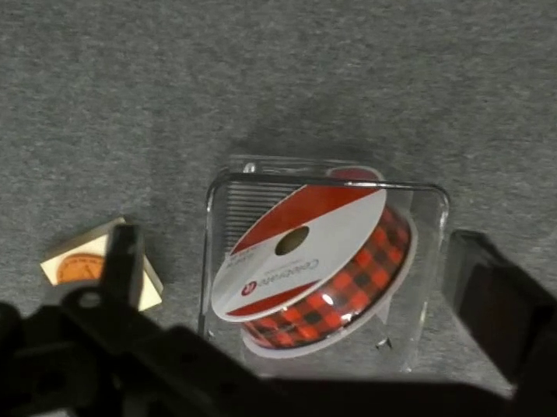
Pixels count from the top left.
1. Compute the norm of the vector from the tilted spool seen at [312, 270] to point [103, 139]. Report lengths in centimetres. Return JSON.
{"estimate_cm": 13.8}
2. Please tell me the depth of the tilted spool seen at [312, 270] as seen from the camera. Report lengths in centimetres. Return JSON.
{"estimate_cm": 23.7}
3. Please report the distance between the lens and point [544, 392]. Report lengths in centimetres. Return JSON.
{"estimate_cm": 9.3}
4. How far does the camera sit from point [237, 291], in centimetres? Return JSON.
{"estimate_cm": 26.5}
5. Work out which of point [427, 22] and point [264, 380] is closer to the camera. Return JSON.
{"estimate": "point [264, 380]"}
